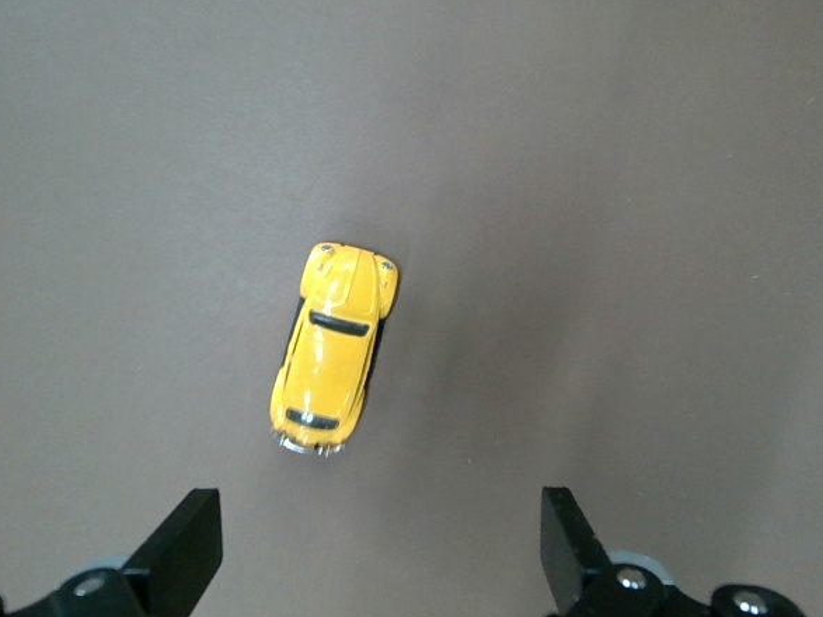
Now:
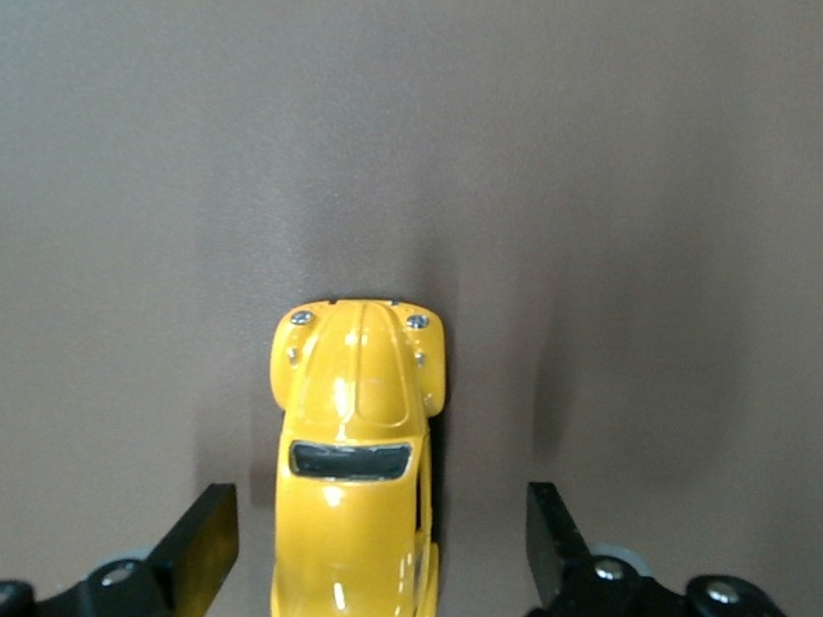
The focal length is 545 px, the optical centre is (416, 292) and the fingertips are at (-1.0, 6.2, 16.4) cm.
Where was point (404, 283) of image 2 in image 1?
[381, 245]
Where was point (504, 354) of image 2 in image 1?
[425, 295]
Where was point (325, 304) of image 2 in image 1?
[339, 245]
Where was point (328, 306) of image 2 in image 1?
[341, 246]
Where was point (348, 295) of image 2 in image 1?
[349, 243]
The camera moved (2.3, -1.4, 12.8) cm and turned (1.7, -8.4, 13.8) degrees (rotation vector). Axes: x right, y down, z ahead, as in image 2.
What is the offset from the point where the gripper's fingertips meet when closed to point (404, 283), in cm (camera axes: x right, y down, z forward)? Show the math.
Same point in image 1: (381, 245)
Lens distortion: small
Without the rotation = (381, 245) rotated by (-1.7, 8.4, -13.8) degrees = (452, 261)
Parallax in x = 452 - 404 = 48 px
Pixels from centre = 452 - 416 = 36 px
Depth = (focal length * move right - pixels from centre * move ahead) / parallax = (545 * 2.3 - 36 * 12.8) / 48 = (1253.5 - 460.8) / 48 = 792.7 / 48 = 16.5 cm
Right of the camera = (x - centre x) * depth / focal length = (404 - 416) * 16.5 / 545 = -0.4 cm
Down from the camera = (y - centre y) * depth / focal length = (283 - 292) * 16.5 / 545 = -0.3 cm
Offset = (right, down, depth) - fingertips = (-0.4, -0.3, 16.5) - (-1.0, 6.2, 16.4) = (0.6, -6.5, 0.1) cm
Between the fingers? no
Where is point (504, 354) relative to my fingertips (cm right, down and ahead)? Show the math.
Same point in image 1: (425, 295)
Lens distortion: small
Without the rotation = (425, 295) rotated by (-1.7, 8.4, -13.8) degrees = (507, 299)
Parallax in y = 299 - 354 = -55 px
Pixels from centre = 299 - 292 = 7 px
Depth = (focal length * move down - pixels from centre * move ahead) / parallax = (545 * (-1.4) - 7 * 12.8) / (-55) = (-763 - 89.6) / (-55) = -852.6 / (-55) = 15.5 cm
Right of the camera = (x - centre x) * depth / focal length = (504 - 416) * 15.5 / 545 = 2.5 cm
Down from the camera = (y - centre y) * depth / focal length = (354 - 292) * 15.5 / 545 = 1.8 cm
Offset = (right, down, depth) - fingertips = (2.5, 1.8, 15.5) - (-1.0, 6.2, 16.4) = (3.5, -4.4, -0.9) cm
Between the fingers? no
